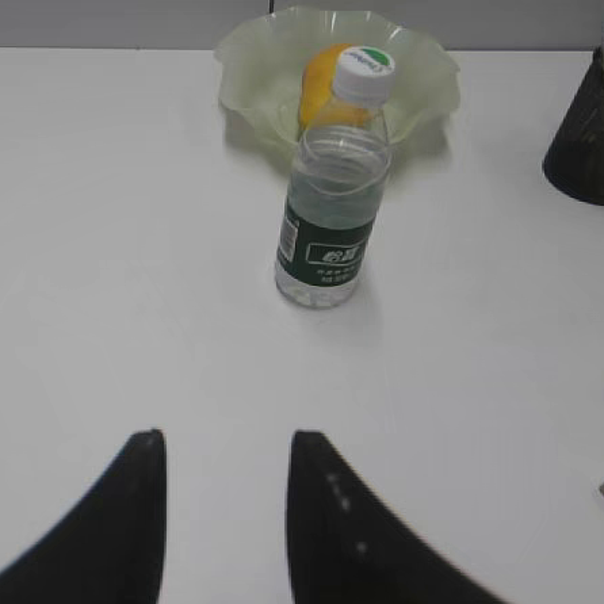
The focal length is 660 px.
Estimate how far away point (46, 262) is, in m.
0.479
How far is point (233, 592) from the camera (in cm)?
33.0
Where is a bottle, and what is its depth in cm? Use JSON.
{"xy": [341, 161], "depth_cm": 37.2}
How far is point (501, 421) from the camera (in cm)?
40.1
